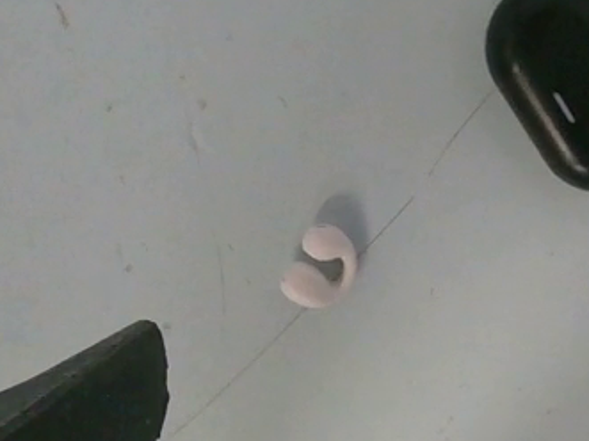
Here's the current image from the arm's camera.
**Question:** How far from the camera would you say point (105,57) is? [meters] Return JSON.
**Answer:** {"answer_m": 0.251}

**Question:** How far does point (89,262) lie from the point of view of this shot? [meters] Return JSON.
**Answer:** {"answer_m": 0.276}

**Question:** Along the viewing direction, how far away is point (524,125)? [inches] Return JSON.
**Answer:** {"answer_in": 8.6}

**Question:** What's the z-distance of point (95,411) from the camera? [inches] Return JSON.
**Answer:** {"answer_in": 4.5}

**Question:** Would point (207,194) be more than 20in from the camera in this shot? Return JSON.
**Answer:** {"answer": false}

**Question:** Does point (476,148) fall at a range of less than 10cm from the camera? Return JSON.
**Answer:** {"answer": false}

